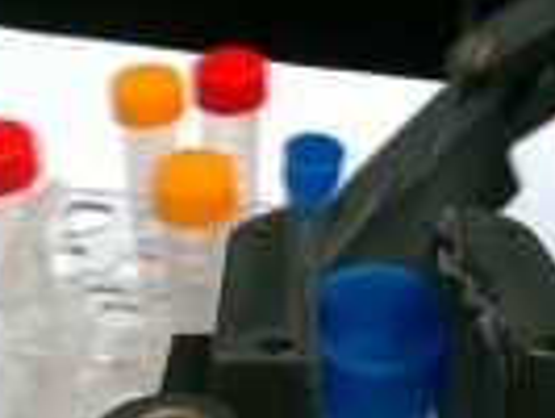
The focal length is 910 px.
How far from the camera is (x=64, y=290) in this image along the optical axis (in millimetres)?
265

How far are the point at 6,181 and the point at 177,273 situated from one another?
47 millimetres

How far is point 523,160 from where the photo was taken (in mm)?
457

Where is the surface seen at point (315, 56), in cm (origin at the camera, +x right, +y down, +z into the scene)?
(4.7, -18.5, 111.9)

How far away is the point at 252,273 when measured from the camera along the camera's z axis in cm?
8.9

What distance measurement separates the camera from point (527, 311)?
0.259 ft

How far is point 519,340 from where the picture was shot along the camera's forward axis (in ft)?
0.244

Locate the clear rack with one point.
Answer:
(47, 361)

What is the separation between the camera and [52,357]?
9.66 inches

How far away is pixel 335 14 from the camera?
3.522ft

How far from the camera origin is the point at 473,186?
0.495 ft

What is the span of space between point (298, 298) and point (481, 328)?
17 millimetres

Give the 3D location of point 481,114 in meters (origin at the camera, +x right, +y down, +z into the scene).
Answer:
(0.033, -0.015, 0.148)
